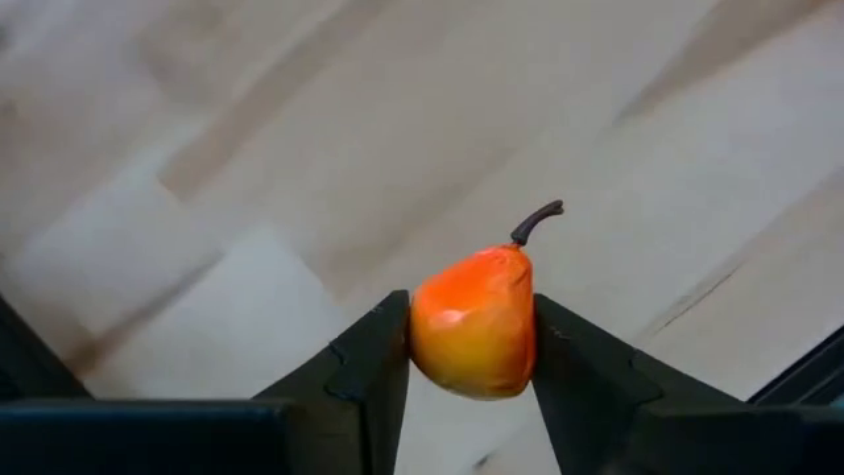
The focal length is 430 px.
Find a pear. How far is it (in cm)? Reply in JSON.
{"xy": [472, 331], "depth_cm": 8.2}
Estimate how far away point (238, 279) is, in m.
0.171
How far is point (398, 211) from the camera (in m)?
0.169
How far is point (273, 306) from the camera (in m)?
0.172
